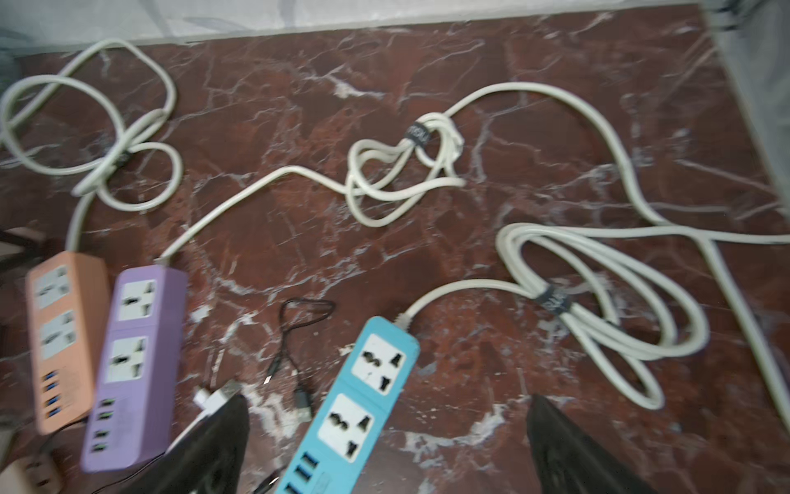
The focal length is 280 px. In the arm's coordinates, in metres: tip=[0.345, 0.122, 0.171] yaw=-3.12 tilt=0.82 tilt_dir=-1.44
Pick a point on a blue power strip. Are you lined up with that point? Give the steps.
Blue power strip: pixel (363, 393)
Spot straight below the gripper: (406, 379)
Error right in the picture ≈ -0.034 m
Error up in the picture ≈ -0.010 m
Picture right, in the arm's axes = (cos(yaw), sin(yaw)) = (cos(-3.12), sin(-3.12)) = (-1.000, -0.022)
Picture up, in the arm's axes = (-sin(yaw), cos(yaw)) = (0.022, -1.000)
Move = error right · picture right + error up · picture up = -0.034 · (-1.000, -0.022) + (-0.010) · (0.022, -1.000) = (0.034, 0.011) m
New position = tip + move = (0.345, 0.122) + (0.034, 0.011) = (0.379, 0.133) m
Length of the move = √(0.034² + 0.011²) = 0.036 m
Lined up (within 0.02 m)? 0.036 ≥ 0.02, so no
